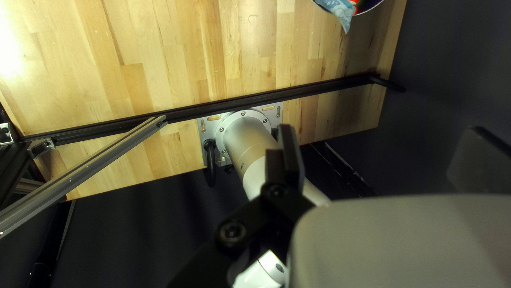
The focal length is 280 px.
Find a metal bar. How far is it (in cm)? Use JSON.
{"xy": [86, 132], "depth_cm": 49.5}
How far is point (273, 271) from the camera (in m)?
0.393
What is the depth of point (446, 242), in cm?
6.6
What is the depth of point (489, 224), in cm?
7.0
